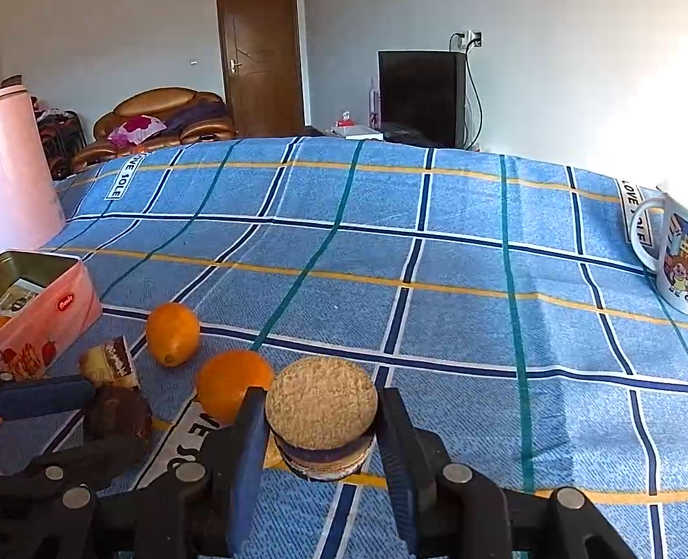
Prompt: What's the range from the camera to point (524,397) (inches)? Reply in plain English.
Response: Along the camera's viewing axis, point (524,397) is 7.2 in out.

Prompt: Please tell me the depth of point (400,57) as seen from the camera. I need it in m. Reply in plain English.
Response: From where the picture was taken, point (400,57) is about 1.716 m away.

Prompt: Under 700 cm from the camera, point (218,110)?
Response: yes

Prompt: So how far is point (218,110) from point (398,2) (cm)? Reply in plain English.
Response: Going straight from point (218,110) to point (398,2) covers 206.3 cm.

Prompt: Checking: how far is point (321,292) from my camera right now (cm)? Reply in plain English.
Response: From the viewpoint of this photo, point (321,292) is 27.4 cm away.

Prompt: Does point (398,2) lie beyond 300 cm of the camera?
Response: no

